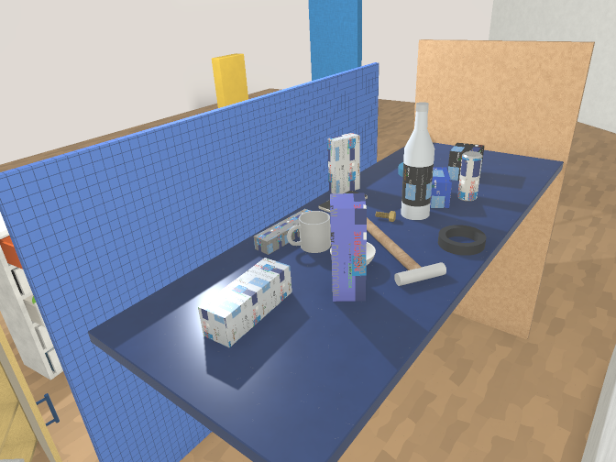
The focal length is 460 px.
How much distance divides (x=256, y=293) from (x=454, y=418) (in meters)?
1.086

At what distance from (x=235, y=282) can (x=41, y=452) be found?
1.192m

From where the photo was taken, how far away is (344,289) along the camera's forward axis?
0.927 metres

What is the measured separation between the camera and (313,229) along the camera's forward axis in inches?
42.87

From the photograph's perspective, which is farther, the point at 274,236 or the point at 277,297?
the point at 274,236

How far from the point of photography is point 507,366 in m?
1.805

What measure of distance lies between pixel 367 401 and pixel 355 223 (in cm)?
31.3

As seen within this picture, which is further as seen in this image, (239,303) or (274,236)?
(274,236)

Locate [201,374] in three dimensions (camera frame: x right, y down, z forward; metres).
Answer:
(-0.181, 0.243, 0.779)

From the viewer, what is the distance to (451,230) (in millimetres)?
1146

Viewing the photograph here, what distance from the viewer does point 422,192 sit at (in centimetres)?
120.8

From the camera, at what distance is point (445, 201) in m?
1.291

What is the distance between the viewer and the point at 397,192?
141.9 centimetres

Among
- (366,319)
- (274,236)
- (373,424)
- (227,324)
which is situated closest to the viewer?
(227,324)

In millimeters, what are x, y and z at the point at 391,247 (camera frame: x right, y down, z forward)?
(195, 37, 1081)

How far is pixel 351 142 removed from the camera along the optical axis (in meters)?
1.368

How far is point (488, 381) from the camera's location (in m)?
1.740

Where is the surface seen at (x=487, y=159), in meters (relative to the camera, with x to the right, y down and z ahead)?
(0.629, -0.253, 1.635)

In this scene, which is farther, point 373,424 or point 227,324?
point 373,424

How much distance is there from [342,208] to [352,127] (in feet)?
3.444

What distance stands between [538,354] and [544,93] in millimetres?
1003

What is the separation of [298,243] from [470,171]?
1.771 ft

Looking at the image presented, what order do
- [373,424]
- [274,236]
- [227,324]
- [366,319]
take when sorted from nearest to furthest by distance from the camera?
[227,324], [366,319], [274,236], [373,424]
